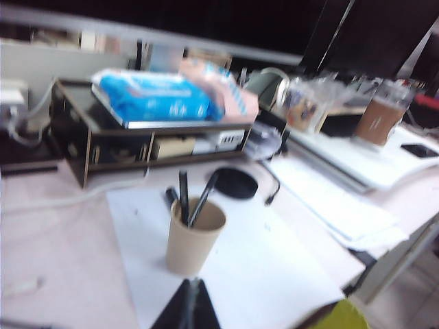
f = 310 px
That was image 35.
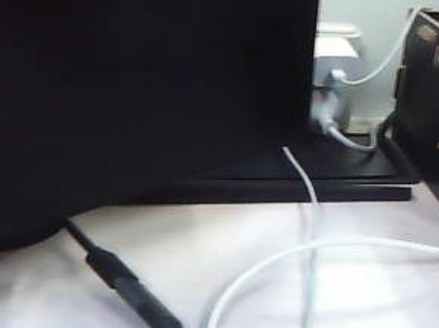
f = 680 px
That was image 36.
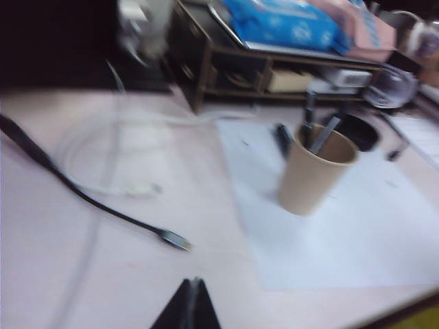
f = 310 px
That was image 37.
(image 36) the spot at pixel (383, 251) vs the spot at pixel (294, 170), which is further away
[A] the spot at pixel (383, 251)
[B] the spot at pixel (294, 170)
B
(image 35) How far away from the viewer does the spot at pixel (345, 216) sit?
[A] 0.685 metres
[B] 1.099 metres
A
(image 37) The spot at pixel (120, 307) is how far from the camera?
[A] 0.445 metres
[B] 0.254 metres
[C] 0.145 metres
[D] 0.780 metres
B
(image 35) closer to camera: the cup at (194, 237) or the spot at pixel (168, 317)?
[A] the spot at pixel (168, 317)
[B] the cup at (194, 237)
A
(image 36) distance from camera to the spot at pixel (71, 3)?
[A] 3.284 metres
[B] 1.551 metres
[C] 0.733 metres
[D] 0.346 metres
D
